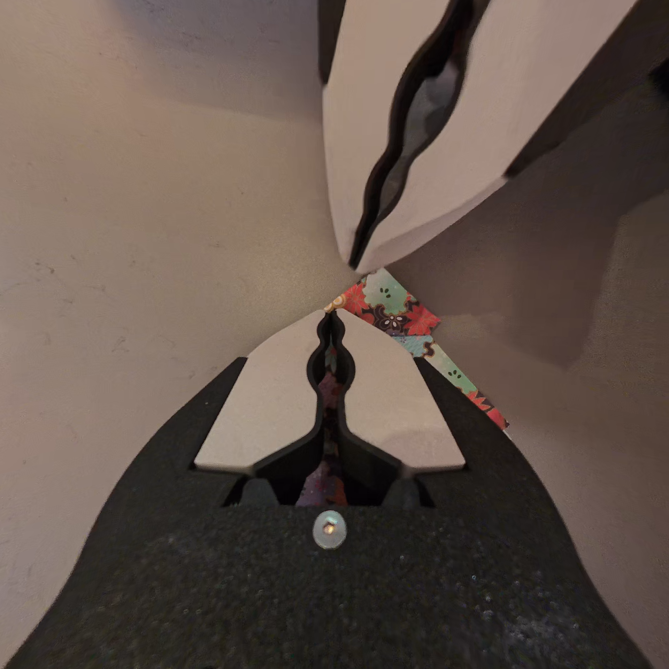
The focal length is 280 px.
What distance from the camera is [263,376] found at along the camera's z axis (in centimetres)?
8.7

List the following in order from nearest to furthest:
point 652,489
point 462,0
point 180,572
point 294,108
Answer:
point 180,572 → point 462,0 → point 652,489 → point 294,108

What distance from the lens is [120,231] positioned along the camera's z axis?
0.16 meters

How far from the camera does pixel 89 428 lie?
148 mm

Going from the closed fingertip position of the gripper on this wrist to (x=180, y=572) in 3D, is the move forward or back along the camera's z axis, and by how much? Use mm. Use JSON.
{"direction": "back", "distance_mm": 99}

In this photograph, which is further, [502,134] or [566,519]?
[566,519]

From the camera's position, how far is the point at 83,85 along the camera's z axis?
179 millimetres

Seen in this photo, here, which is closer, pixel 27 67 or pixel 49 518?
pixel 49 518

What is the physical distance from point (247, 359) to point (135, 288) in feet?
0.36

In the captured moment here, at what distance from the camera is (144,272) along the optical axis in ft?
0.52

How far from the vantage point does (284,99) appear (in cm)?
16.7

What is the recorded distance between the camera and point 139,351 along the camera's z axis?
0.15 m

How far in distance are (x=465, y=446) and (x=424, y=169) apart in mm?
77

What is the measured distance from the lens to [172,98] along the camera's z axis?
0.567 ft

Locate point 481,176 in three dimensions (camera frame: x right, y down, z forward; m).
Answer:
(0.041, -0.044, 0.079)

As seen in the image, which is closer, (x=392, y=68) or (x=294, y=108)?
(x=392, y=68)

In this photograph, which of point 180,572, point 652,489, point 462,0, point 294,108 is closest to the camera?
point 180,572

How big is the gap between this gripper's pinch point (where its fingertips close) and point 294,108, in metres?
0.13

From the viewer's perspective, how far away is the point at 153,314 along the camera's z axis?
0.15 m

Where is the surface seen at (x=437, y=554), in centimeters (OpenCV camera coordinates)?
(1.7, 3.6, 4.6)

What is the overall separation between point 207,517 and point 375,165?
101 millimetres

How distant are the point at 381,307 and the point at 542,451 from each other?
100 millimetres

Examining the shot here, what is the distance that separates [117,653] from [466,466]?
65 mm

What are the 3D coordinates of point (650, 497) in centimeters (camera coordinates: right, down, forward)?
(13.9, 7.2, 12.4)

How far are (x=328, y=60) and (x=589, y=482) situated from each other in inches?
7.56

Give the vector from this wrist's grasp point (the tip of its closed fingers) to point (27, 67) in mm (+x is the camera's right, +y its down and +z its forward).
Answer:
(-201, -166, 42)

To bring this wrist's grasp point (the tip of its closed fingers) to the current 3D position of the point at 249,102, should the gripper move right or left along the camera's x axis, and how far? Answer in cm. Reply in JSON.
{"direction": "left", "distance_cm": 5.0}
